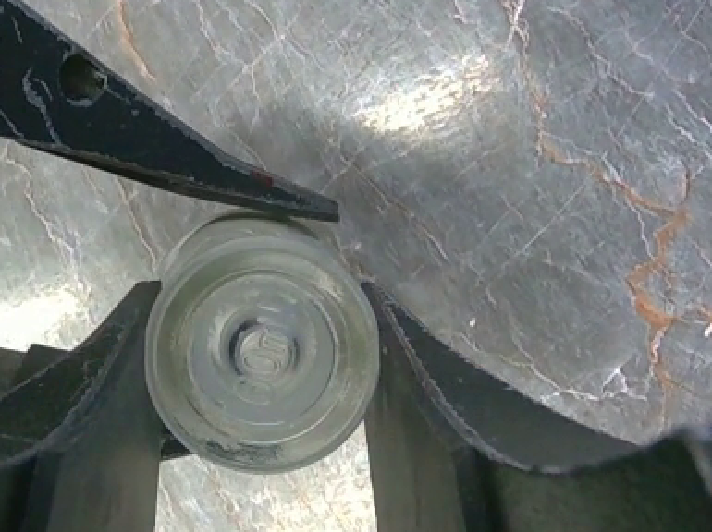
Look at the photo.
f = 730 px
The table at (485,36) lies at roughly 20 centimetres from the camera.
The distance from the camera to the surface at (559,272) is 20 centimetres.
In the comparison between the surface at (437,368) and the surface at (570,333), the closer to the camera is the surface at (437,368).
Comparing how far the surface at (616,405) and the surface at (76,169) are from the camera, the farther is the surface at (76,169).
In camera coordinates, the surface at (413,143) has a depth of 21 centimetres.
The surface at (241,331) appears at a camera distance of 12 centimetres.
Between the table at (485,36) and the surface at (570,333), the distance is 8 centimetres.
